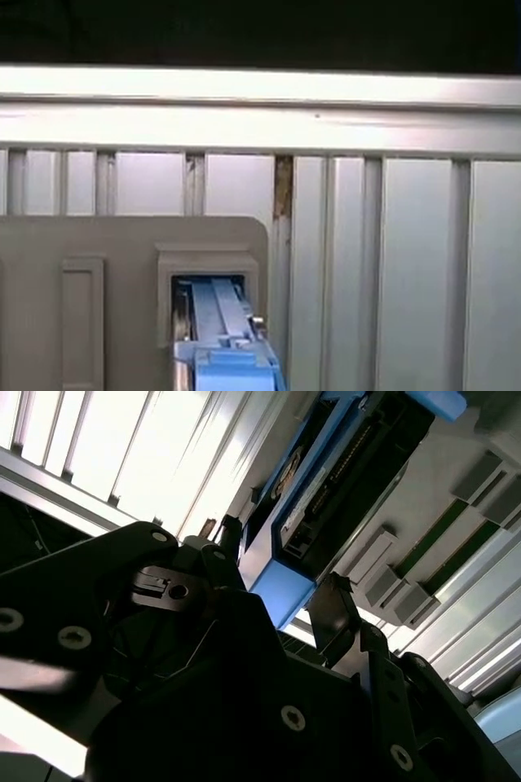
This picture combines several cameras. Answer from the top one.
### Range to the grey slotted holder located at (35, 272)?
~26.7 centimetres

### From the camera, how far is the ribbed metal counter located at (469, 272)?
~30.1 centimetres

### Is it the surface at (195, 246) or the surface at (344, 1) that's closer to the camera?
the surface at (195, 246)

### Where along the depth axis is the surface at (258, 23), counting from the camera?
~110.8 centimetres

### Is the surface at (191, 70) less than 40 centimetres out from the lens? Reply YES or NO.
YES

### How far would I have to move to get from the ribbed metal counter located at (469, 272) to the surface at (191, 70) in a straight line?
~15.5 centimetres

### Could you estimate how far the surface at (189, 91) is from the camera?
~28.0 centimetres

### What's the distance between the surface at (258, 23) and the grey slotted holder located at (35, 272)?
~90.9 centimetres

